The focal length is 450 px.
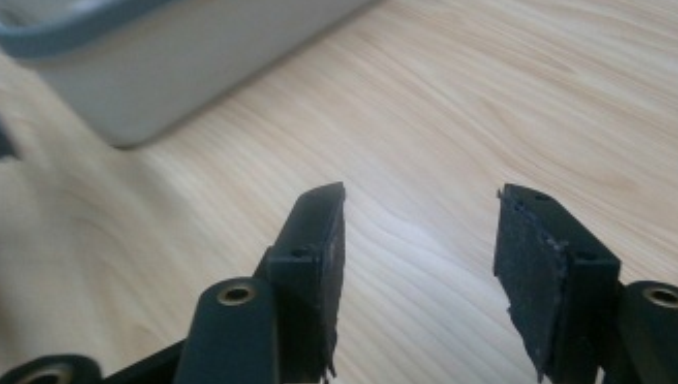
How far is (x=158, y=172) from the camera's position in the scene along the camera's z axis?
277mm

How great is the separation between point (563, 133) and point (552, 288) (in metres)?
0.199

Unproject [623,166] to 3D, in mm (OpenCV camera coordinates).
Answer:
(150, -14, 224)

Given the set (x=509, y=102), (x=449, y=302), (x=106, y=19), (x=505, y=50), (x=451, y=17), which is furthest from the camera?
(x=451, y=17)

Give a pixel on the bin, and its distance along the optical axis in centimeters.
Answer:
(147,38), 25.1 centimeters

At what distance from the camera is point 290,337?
79 mm

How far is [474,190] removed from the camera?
230 mm

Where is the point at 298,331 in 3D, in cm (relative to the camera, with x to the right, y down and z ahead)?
(-0.7, 2.4, 7.8)

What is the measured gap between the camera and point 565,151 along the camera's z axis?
0.236m

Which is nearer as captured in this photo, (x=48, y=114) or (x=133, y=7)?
(x=133, y=7)

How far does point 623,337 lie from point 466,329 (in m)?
0.129

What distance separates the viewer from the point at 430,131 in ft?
0.859

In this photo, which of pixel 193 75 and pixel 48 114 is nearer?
pixel 193 75

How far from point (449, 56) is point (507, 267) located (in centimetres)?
23.4

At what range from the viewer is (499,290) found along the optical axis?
0.195 m

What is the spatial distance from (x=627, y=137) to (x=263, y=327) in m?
0.245

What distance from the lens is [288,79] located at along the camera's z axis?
31.3 centimetres

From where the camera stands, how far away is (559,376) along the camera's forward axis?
0.076 m
